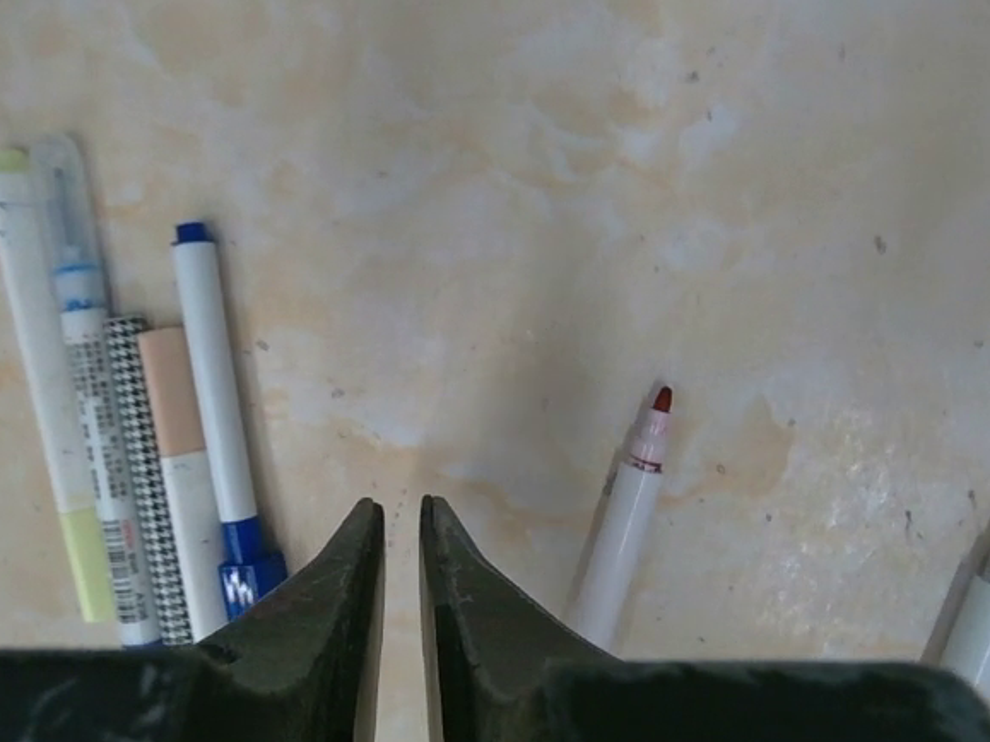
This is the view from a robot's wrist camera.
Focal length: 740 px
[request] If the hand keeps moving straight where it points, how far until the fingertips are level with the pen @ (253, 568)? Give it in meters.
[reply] 0.005 meters
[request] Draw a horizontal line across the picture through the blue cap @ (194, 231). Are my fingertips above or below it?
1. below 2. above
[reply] 1
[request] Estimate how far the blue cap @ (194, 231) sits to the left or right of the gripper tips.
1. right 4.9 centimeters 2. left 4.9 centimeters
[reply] 2
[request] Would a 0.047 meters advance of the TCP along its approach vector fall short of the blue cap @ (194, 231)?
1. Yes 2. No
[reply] 1
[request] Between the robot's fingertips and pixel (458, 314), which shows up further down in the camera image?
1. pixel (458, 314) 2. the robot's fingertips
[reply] 2
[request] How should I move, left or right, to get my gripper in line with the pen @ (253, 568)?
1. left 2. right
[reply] 1
